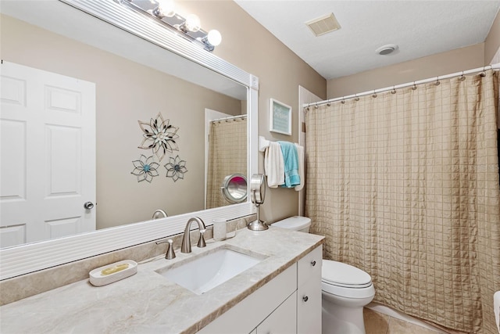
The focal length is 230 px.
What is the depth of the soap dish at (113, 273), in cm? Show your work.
Opposite edges: (88, 281), (138, 264)
True span ≈ 18.8 cm
Span in pixels = sqrt((138 - 88)^2 + (281 - 264)^2) = 53 px
Depth = focal length * true span / span in pixels = 230 * 18.8 / 53 = 81.6 cm
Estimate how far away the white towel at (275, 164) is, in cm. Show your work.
Opposite edges: (273, 141), (273, 187)
True span ≈ 36.2 cm
Span in pixels = 187 - 141 = 46 px
Depth = focal length * true span / span in pixels = 230 * 36.2 / 46 = 181.0 cm
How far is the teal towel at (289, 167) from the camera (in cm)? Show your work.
Opposite edges: (287, 141), (291, 187)
True span ≈ 39.3 cm
Span in pixels = sqrt((291 - 287)^2 + (187 - 141)^2) = 46 px
Depth = focal length * true span / span in pixels = 230 * 39.3 / 46 = 196.5 cm
